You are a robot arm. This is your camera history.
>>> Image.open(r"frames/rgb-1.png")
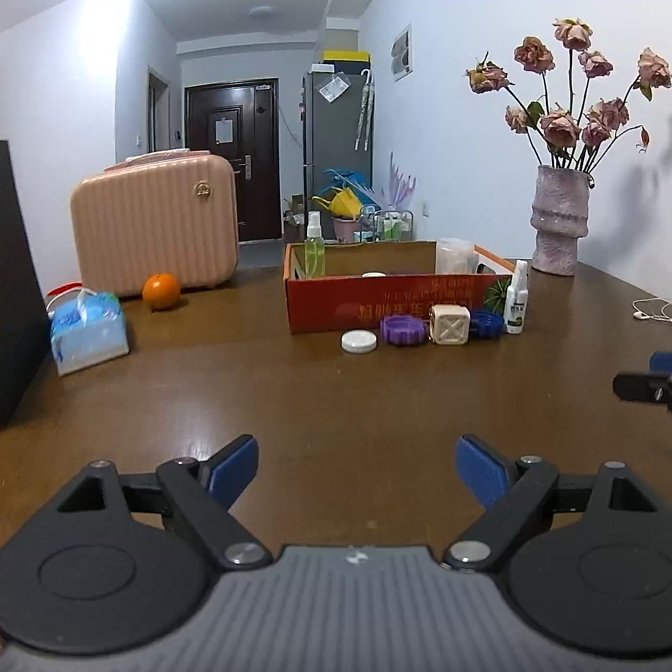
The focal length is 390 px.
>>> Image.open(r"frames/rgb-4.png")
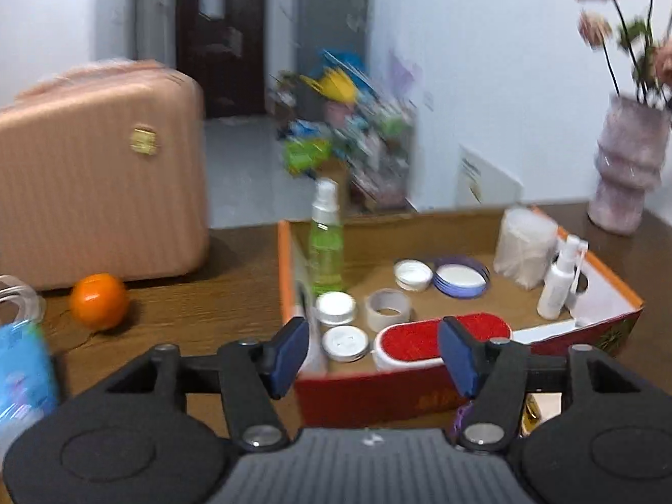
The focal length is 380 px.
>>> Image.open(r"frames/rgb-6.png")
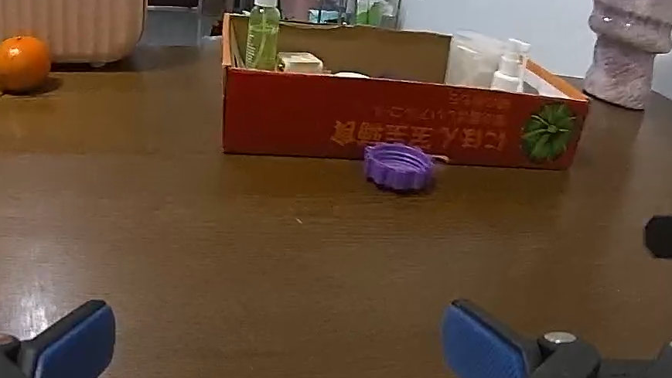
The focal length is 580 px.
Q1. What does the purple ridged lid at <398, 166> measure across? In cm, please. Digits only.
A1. 5.4

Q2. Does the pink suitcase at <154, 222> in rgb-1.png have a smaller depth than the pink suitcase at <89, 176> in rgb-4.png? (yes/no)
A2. No.

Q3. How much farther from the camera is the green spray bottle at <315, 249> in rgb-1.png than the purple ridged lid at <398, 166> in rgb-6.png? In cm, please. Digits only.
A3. 18.4

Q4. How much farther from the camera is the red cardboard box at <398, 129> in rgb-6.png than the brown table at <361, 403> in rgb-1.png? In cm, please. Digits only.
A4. 11.1

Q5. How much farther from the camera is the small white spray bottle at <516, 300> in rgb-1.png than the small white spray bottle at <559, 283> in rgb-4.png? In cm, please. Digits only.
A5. 9.7

